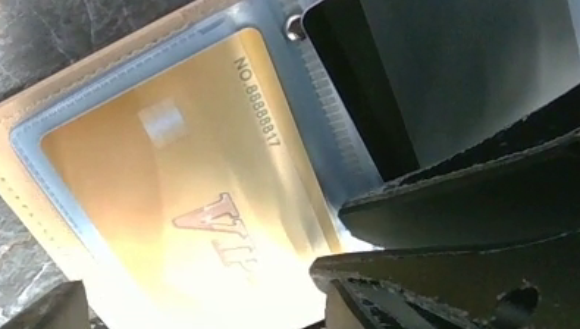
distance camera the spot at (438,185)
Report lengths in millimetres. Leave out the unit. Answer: 137
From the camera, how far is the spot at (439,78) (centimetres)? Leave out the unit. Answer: 15.5
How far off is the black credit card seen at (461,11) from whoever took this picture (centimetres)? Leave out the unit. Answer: 15.0
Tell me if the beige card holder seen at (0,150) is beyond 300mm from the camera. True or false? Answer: false
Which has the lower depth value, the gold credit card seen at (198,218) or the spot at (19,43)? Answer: spot at (19,43)
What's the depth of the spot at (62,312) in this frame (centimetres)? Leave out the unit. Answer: 11.8
